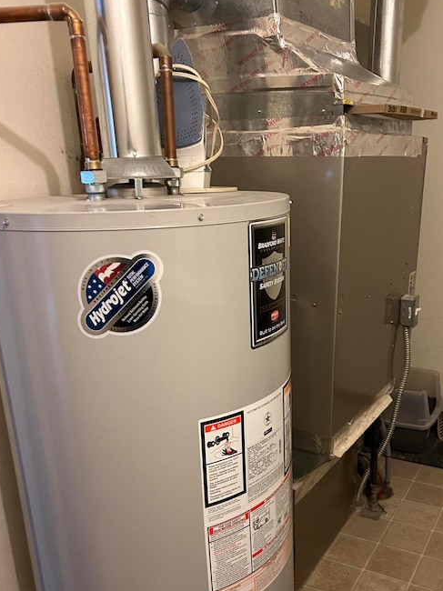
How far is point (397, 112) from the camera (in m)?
1.42
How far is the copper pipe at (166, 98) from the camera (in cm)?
110.5
